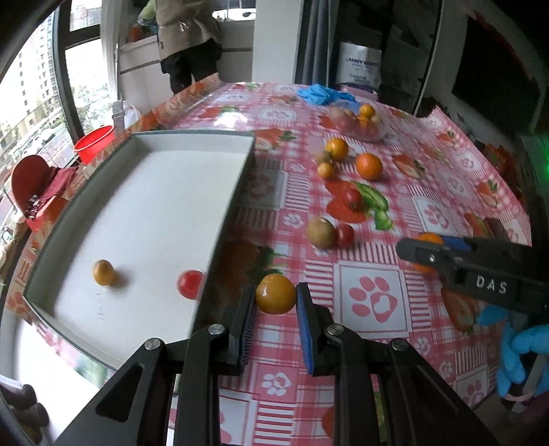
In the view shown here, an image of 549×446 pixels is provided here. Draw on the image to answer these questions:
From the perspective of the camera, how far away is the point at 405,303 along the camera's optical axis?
0.530 ft

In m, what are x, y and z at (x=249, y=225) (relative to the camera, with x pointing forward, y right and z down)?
(0.204, -0.027, -0.009)

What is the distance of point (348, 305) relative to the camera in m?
0.161

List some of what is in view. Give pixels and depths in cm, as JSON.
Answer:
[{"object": "red tomato", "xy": [190, 284], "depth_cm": 13.9}, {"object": "small yellow-orange fruit", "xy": [275, 293], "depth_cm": 11.1}, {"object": "grey tray", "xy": [226, 212], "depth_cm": 17.1}, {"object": "small yellow fruit", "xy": [103, 272], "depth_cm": 13.2}]

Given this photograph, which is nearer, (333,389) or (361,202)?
(333,389)

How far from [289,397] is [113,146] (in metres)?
0.388

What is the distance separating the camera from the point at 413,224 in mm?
223

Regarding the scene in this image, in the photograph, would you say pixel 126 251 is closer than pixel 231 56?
Yes

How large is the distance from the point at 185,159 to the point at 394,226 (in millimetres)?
284

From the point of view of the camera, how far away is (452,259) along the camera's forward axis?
0.310ft

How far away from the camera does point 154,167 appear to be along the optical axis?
250 mm

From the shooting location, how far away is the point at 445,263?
101 millimetres

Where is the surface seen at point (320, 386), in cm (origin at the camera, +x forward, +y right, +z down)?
(11.9, 3.1, 10.7)

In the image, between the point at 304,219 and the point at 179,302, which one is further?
the point at 304,219

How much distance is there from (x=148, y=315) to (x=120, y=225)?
11.4 centimetres

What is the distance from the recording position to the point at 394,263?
0.188m

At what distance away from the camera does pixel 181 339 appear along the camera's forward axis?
13.0cm
